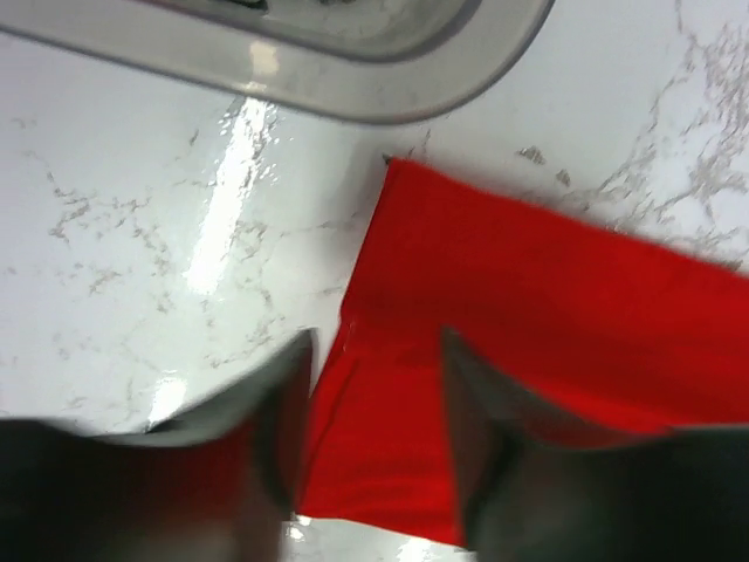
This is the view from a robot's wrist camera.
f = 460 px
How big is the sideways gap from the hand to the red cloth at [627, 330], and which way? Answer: Roughly 13.8 cm right for the red cloth.
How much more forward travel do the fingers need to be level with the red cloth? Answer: 5.9 cm or so.
